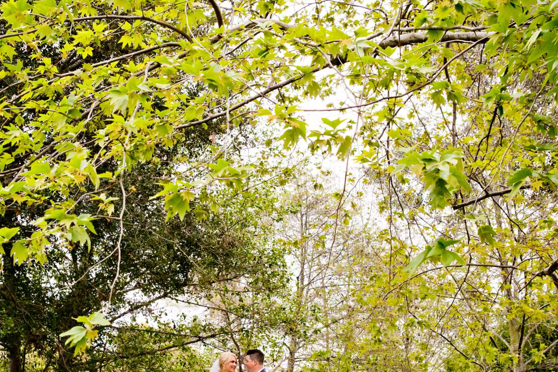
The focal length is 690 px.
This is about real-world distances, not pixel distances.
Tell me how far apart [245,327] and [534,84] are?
7199 millimetres

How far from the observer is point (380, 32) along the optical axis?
16.9ft

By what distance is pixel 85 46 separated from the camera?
23.1 feet

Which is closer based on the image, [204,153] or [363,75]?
[363,75]

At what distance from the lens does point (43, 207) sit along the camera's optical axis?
11202 mm

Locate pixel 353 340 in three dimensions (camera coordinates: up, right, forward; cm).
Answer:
(-343, 164, 1509)

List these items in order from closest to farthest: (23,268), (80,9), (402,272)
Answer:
1. (80,9)
2. (402,272)
3. (23,268)

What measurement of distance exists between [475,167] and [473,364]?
5123 mm

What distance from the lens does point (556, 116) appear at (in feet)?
46.2

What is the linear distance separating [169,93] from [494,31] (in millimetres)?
2408

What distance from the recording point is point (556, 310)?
35.2 feet

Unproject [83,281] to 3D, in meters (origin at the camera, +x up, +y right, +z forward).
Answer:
(-1.74, -3.57, 12.22)

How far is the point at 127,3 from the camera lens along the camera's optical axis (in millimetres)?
5774

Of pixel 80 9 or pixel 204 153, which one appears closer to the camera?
pixel 80 9

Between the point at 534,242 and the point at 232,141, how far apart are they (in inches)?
243

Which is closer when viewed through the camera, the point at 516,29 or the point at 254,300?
the point at 516,29

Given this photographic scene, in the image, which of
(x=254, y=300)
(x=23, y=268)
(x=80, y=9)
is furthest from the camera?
(x=254, y=300)

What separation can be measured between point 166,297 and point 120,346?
4.60 ft

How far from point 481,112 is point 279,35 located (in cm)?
547

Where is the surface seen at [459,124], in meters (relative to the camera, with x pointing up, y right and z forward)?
(1.07, 3.20, 12.62)

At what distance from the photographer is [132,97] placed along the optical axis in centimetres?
405

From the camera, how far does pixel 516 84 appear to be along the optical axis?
11.8 m

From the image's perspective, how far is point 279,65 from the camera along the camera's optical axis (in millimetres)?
5287
